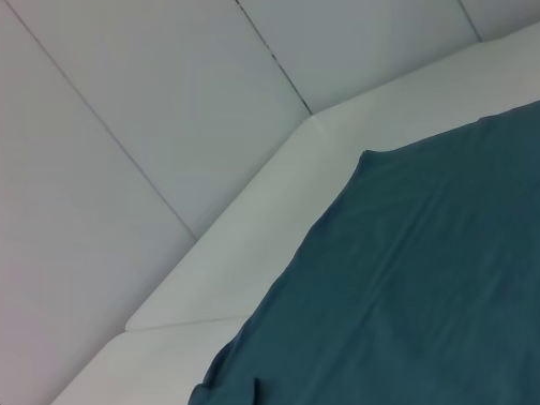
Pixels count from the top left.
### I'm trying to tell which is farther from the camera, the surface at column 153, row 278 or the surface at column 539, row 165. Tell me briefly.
Looks like the surface at column 153, row 278.

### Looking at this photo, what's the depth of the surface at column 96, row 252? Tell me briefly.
99.6 cm or so.

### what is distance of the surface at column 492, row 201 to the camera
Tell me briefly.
I'd say 60.6 cm.

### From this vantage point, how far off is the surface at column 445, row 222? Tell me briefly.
63.0 cm, roughly.

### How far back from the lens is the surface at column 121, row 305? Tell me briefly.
Looks like 100.7 cm.

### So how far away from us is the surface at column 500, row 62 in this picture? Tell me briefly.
That's 91.2 cm.

